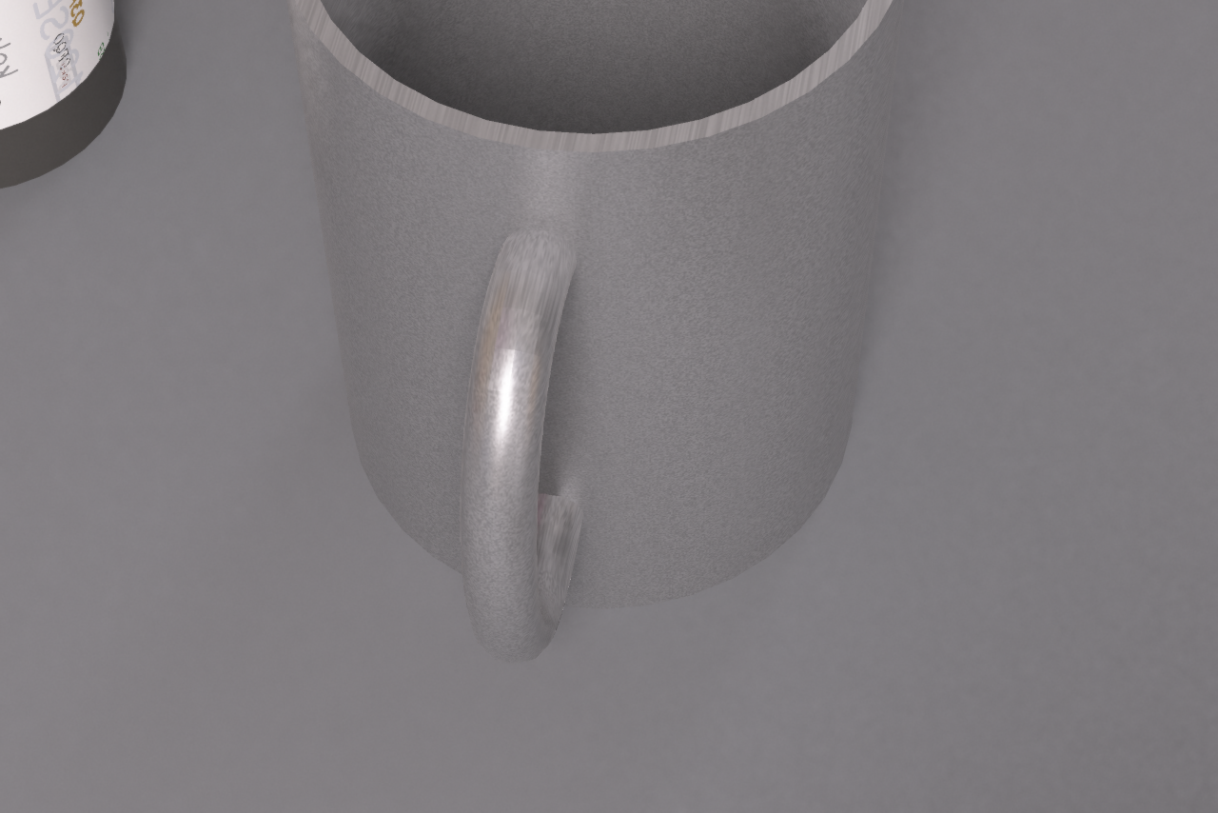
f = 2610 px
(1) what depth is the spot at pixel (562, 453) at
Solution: about 37.8 cm
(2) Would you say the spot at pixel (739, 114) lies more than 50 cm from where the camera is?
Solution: no
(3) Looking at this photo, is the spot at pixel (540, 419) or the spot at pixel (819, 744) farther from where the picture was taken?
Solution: the spot at pixel (819, 744)
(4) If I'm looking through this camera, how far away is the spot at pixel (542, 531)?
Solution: about 38.6 cm
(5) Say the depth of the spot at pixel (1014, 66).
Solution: about 47.9 cm
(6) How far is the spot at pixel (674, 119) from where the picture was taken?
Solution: about 43.7 cm
